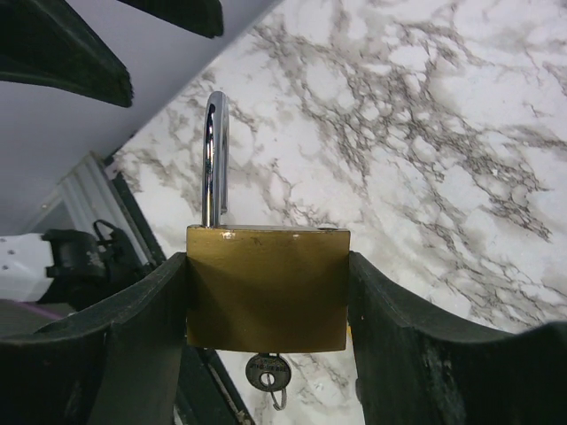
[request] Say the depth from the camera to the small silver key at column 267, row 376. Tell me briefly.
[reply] Somewhere near 5.7 inches.
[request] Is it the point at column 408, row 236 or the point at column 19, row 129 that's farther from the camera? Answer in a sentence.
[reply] The point at column 19, row 129 is the farther one.
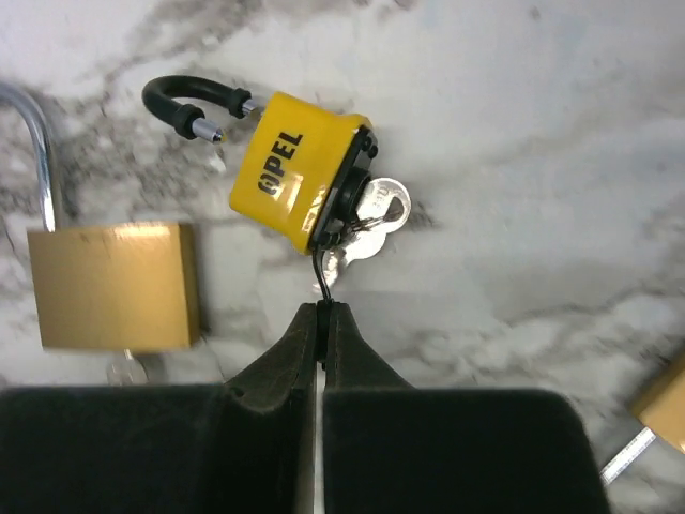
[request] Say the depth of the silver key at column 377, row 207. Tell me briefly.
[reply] Somewhere near 6.0 inches.
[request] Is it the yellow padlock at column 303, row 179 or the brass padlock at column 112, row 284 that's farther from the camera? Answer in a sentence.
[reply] The brass padlock is the farther one.
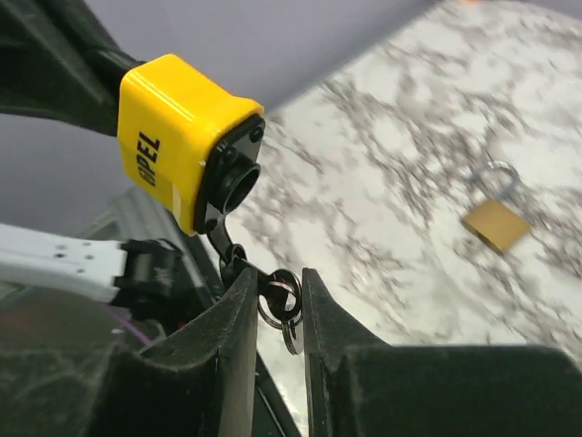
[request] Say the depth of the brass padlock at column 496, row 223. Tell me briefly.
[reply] Somewhere near 19.2 inches.
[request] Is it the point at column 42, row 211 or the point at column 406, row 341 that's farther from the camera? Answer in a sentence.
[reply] The point at column 42, row 211 is the farther one.
